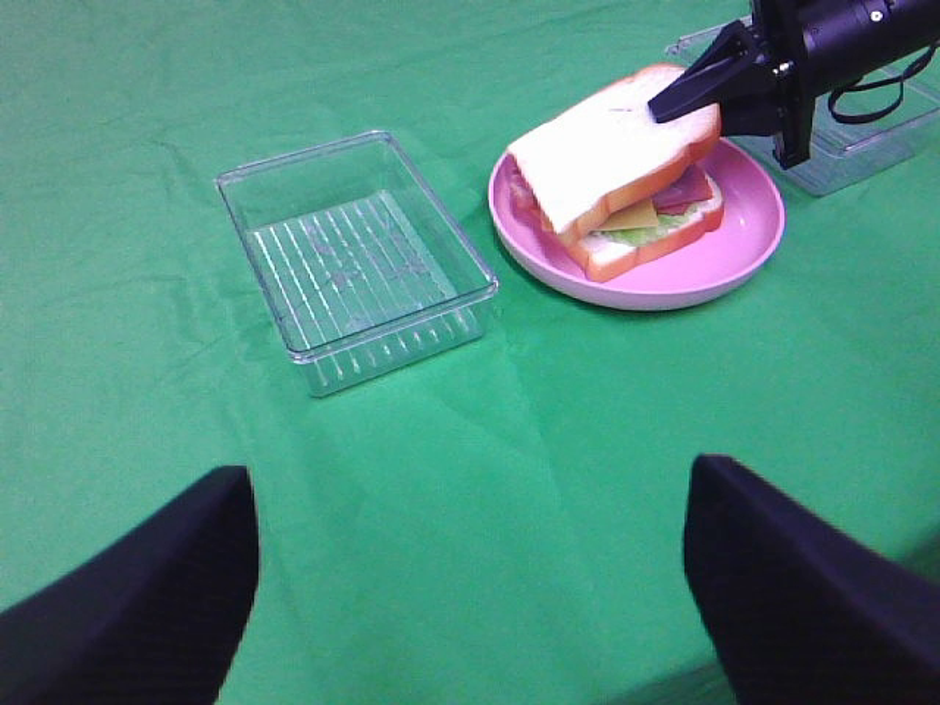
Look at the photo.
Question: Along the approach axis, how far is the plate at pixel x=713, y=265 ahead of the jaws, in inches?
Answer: approximately 15.4 inches

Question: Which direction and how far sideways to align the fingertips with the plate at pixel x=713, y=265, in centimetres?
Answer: 18.0 centimetres right

